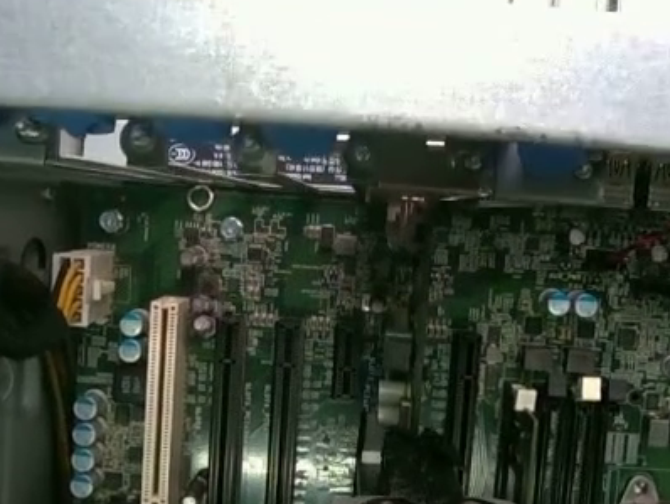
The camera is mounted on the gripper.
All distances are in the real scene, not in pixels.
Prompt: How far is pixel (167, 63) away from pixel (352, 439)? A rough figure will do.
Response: About 7 inches apart.

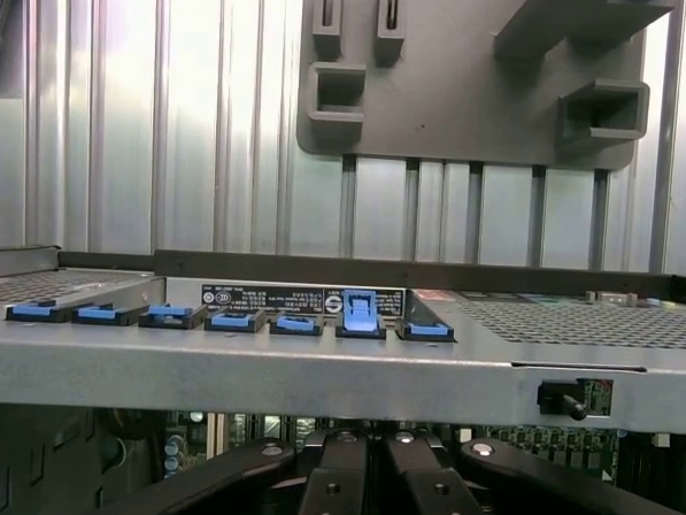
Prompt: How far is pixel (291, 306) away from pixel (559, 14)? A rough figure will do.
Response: About 8 inches apart.

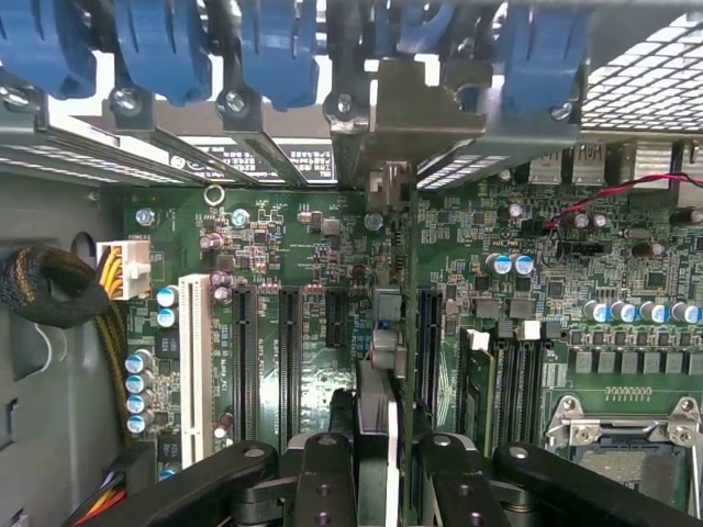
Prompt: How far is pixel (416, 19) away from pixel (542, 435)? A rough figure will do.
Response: About 8 inches apart.

